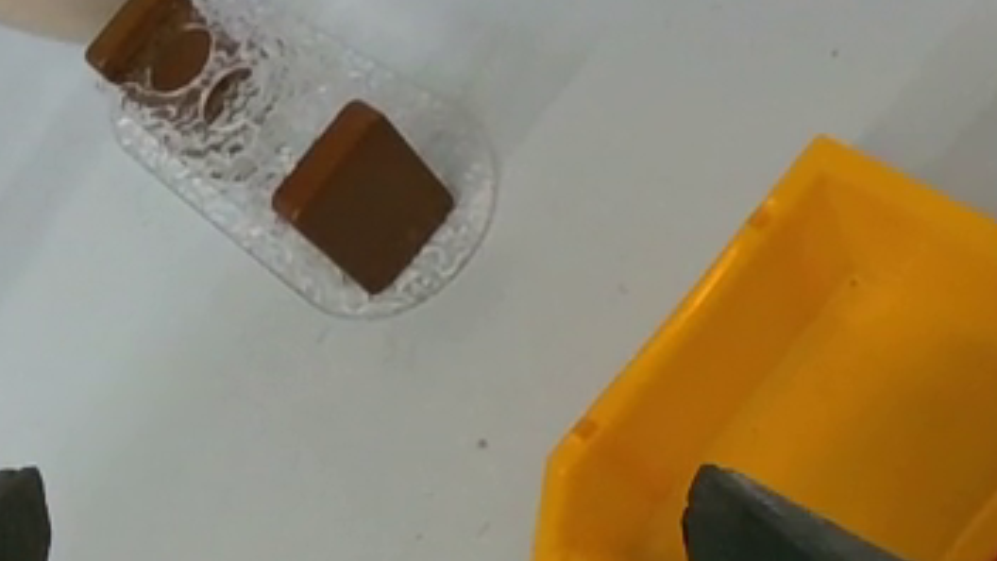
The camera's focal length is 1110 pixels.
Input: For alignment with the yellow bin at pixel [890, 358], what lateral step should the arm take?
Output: right: 18.9 cm
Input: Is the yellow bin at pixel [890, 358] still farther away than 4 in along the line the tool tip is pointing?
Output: yes
